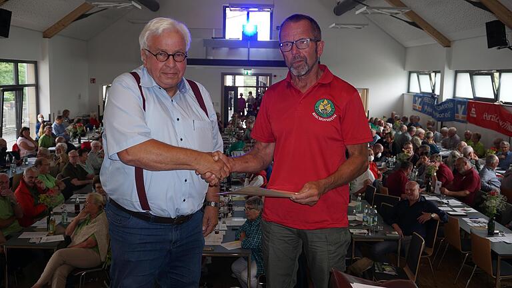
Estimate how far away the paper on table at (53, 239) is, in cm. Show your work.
Edges: (40, 239), (64, 237)
Actual span ≈ 26.9 cm
Span in the image = √((64 - 40)² + (239 - 237)²) = 24 px
Focal length ≈ 480 px
Depth = focal length · actual span / span in the image = 480 · 26.9 / 24 = 538.0 cm
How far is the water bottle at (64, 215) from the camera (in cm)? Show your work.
Edges: (64, 206), (66, 224)
Actual span ≈ 21.8 cm
Span in the image = √((66 - 64)² + (224 - 206)²) = 18 px
Depth = focal length · actual span / span in the image = 480 · 21.8 / 18 = 581.3 cm
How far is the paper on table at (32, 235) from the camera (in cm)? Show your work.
Edges: (19, 235), (47, 234)
Actual span ≈ 32.1 cm
Span in the image = √((47 - 19)² + (235 - 234)²) = 28 px
Depth = focal length · actual span / span in the image = 480 · 32.1 / 28 = 550.3 cm
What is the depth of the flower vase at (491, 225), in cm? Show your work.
Edges: (491, 216), (490, 236)
Actual span ≈ 24.8 cm
Span in the image = √((491 - 490)² + (236 - 216)²) = 20 px
Depth = focal length · actual span / span in the image = 480 · 24.8 / 20 = 595.2 cm
